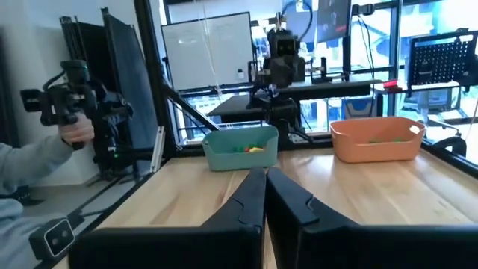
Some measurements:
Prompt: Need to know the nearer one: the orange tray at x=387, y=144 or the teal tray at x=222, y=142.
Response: The orange tray.

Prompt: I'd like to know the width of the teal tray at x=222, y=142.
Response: 18.6 centimeters.

